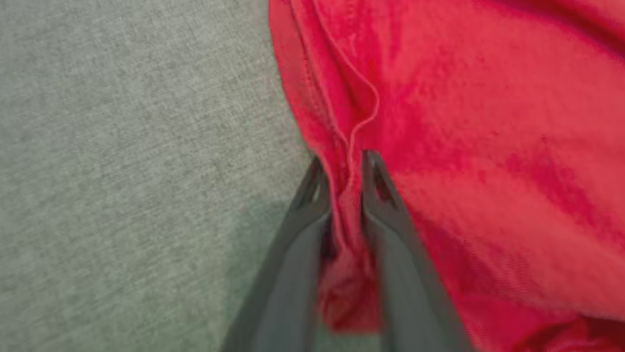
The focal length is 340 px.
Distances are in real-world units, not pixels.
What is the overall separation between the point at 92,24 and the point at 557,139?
15.0 cm

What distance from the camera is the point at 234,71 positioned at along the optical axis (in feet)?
0.334

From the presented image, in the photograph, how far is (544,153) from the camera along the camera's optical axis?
91 mm

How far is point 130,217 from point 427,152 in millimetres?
83

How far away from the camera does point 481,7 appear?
10.4 centimetres

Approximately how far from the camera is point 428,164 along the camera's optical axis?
0.091m

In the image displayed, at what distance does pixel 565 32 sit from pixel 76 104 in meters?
0.157

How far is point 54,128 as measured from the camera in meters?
0.098

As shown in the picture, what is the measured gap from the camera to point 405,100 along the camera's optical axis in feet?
0.313

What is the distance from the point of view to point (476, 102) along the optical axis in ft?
0.313

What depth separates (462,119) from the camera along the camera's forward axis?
0.094 meters

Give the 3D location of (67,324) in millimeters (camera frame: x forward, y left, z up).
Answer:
(88, 61, -37)

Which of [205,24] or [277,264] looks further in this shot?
[205,24]

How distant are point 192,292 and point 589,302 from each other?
0.100 metres

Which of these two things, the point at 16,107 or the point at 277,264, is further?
the point at 16,107

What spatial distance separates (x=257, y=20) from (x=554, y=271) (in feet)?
0.370

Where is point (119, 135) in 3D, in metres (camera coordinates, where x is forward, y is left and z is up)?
(0.098, 0.056, 0.012)

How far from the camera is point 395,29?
102 millimetres

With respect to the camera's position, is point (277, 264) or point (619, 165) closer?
point (277, 264)

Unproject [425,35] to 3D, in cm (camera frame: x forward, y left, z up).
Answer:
(10.2, -3.7, 4.5)

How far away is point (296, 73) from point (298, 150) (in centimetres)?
2.4
